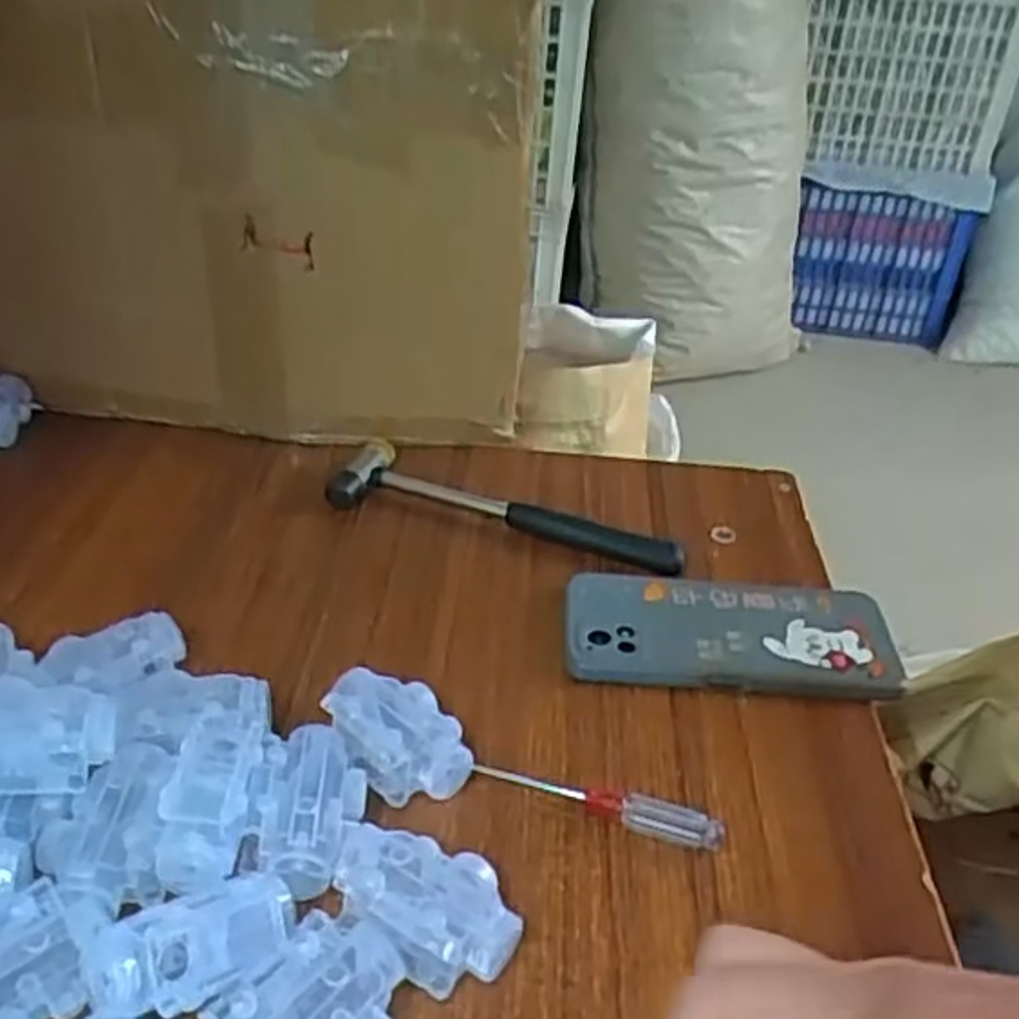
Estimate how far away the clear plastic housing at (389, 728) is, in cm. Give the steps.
Edge pixels: (358, 666), (444, 800)
Real span parallel to the image plane ≈ 6.9 cm
Span in pixels = sqrt((444 - 358)^2 + (800 - 666)^2) = 159 px
Focal length ≈ 1040 px
Distance = focal length * real span / span in pixels = 1040 * 6.9 / 159 = 45.1 cm
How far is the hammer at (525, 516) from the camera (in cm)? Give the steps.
Edge pixels: (329, 478), (684, 553)
Real span parallel to the image plane ≈ 21.5 cm
Span in pixels = sqrt((684 - 329)^2 + (553 - 478)^2) = 363 px
Distance = focal length * real span / span in pixels = 1040 * 21.5 / 363 = 61.6 cm
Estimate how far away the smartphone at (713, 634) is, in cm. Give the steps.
Edge pixels: (564, 628), (897, 651)
Real span parallel to the image plane ≈ 17.1 cm
Span in pixels = sqrt((897 - 564)^2 + (651 - 628)^2) = 334 px
Distance = focal length * real span / span in pixels = 1040 * 17.1 / 334 = 53.2 cm
